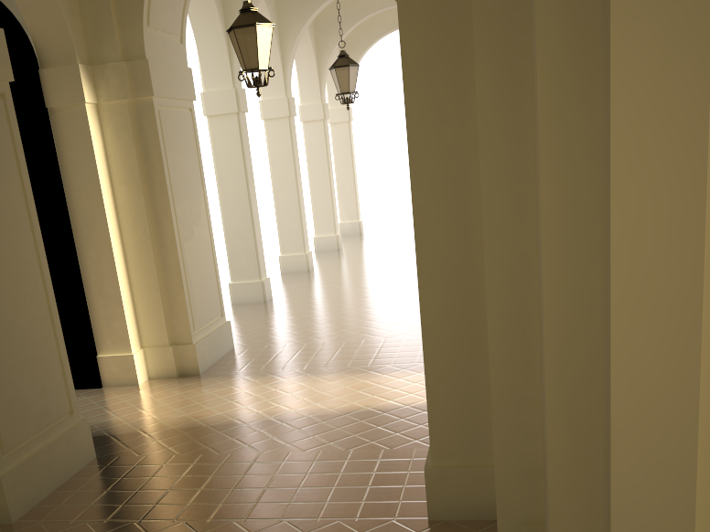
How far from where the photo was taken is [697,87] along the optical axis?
3137mm

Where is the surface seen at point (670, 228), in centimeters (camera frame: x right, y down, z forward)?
(123, -14, 322)

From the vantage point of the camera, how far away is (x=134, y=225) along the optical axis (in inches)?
416

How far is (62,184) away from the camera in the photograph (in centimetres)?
1030

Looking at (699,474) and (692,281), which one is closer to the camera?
(692,281)

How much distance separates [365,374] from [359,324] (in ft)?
10.1

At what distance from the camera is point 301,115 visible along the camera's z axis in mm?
23053

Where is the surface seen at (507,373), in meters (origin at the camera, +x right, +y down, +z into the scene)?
(0.87, 0.61, 4.54)

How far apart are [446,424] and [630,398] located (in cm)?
246

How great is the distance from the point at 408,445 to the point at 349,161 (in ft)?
66.3

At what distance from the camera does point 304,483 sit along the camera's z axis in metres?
6.70

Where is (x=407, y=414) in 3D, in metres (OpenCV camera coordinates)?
(0.55, 1.54, 8.26)

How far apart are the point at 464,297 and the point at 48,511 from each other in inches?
159

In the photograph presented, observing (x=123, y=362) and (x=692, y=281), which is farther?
(x=123, y=362)

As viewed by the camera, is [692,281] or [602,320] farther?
[602,320]

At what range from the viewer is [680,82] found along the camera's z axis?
3146 millimetres

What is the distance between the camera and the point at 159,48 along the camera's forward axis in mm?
10742

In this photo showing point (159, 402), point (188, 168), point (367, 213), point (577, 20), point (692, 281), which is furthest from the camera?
point (367, 213)

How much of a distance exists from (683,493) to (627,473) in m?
0.25

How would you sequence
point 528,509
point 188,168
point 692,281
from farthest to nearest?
1. point 188,168
2. point 528,509
3. point 692,281

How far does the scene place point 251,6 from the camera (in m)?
8.40

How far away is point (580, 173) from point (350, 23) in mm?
19884

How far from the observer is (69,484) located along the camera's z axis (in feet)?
23.6
